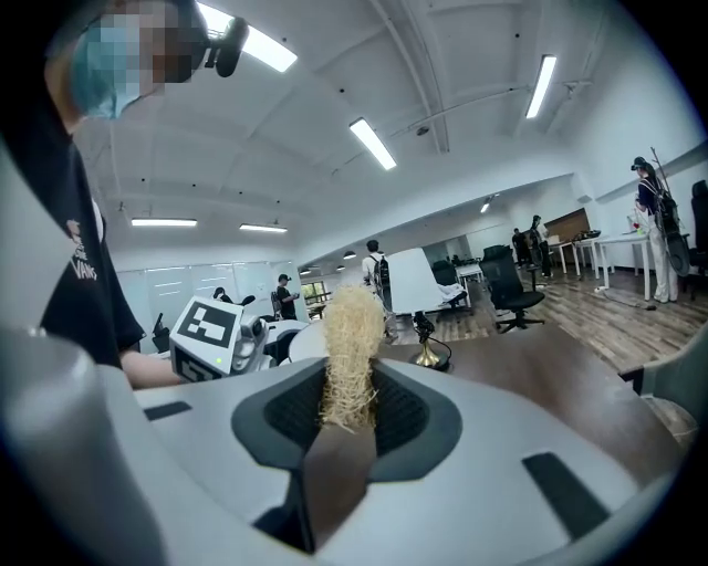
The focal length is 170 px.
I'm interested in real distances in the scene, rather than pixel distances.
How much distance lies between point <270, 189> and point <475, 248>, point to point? 5.624 metres
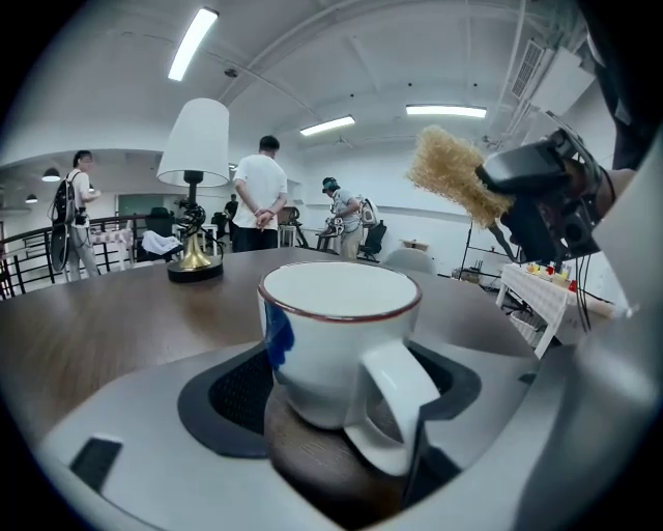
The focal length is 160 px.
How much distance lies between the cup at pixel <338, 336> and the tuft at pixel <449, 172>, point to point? 0.128 metres
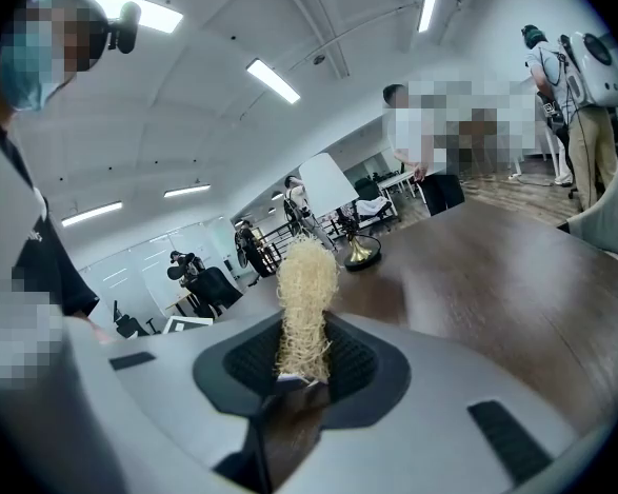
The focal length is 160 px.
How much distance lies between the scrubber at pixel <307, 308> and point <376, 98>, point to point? 4.402 metres
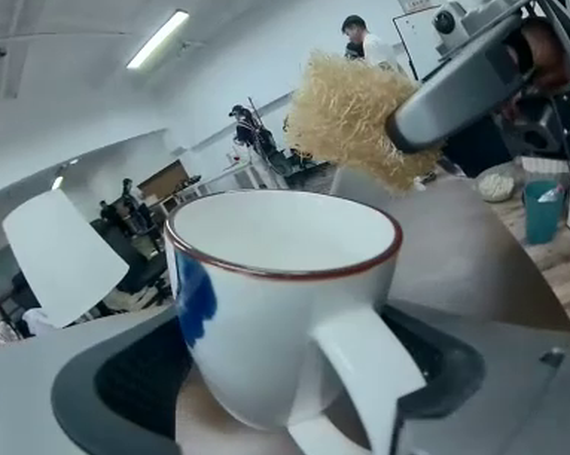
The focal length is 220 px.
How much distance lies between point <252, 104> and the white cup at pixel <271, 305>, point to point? 4.276 metres
